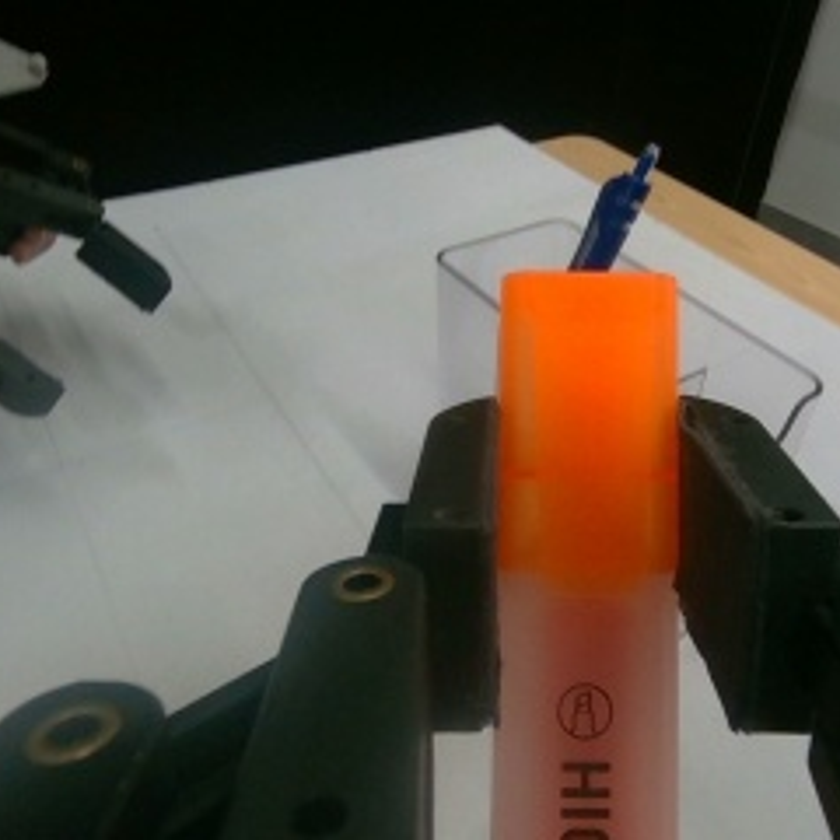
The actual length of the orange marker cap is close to 3.9 centimeters.
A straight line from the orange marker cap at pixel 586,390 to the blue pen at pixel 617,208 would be 17.8 centimeters long.
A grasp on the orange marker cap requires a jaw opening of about 2.2 centimeters.
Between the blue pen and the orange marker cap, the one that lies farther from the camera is the blue pen.
